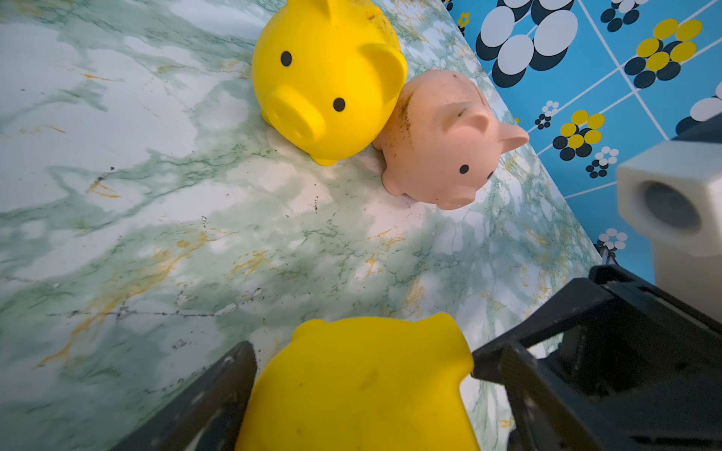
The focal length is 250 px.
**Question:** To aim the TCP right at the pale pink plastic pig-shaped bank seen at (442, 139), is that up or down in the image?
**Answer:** Up.

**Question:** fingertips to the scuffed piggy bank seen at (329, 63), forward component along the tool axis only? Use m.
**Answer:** 0.100 meters.

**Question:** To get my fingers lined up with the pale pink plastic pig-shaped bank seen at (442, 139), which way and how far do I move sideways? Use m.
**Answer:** 0.052 meters right.

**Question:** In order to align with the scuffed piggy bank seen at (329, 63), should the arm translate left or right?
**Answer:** Left.

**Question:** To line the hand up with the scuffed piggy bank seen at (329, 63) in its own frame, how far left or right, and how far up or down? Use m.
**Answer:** 0.024 meters left, 0.094 meters up.

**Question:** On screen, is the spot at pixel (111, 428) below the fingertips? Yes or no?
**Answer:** Yes.

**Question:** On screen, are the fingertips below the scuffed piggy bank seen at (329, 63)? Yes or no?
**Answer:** Yes.

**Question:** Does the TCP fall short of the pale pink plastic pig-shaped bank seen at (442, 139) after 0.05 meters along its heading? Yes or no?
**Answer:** Yes.

